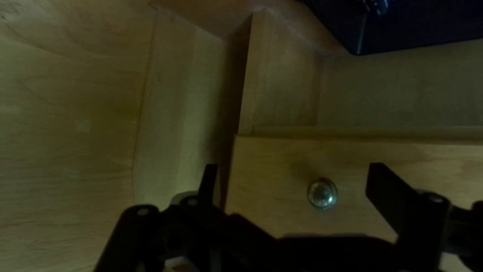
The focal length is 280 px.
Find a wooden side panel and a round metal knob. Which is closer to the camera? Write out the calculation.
Wooden side panel: pixel (75, 151), depth ≈ 26.6 cm
Round metal knob: pixel (322, 193), depth ≈ 18.2 cm
Comparison: 18.2 < 26.6
Closer: round metal knob
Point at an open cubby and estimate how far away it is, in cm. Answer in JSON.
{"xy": [396, 90], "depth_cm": 32.0}
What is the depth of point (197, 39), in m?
0.35
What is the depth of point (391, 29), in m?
0.27
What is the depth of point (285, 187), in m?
0.22
